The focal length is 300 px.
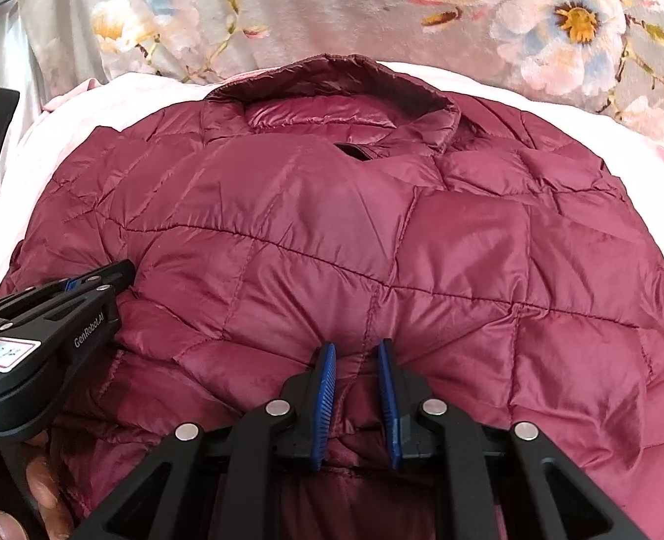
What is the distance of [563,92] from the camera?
292mm

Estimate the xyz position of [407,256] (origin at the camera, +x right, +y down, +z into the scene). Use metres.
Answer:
(0.033, -0.006, 0.132)

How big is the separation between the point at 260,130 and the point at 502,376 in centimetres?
27.2

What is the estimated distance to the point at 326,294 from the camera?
0.416 feet

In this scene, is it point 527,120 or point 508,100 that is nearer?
point 527,120

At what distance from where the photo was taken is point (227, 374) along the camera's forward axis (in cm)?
10.4

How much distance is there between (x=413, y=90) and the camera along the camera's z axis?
21.3cm

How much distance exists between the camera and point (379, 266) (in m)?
0.131

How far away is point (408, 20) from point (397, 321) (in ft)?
1.241

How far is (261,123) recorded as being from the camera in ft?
0.864

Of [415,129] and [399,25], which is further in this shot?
[399,25]

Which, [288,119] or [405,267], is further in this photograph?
[288,119]

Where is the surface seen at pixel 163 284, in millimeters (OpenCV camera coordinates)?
(-85, 7, 135)

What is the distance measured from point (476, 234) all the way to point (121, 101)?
1.638 feet

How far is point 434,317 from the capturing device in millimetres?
118

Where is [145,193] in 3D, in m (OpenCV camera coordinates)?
(-0.141, -0.057, 0.192)

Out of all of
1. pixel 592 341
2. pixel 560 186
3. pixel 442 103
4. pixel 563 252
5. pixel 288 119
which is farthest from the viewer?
pixel 288 119

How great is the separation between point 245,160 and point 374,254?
86mm

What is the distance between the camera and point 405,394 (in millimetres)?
82

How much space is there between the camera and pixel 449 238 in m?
0.131

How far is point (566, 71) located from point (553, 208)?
340 millimetres

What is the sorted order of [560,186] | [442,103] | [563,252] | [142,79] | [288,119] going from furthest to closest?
[142,79] → [288,119] → [442,103] → [560,186] → [563,252]

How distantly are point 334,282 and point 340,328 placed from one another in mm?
20
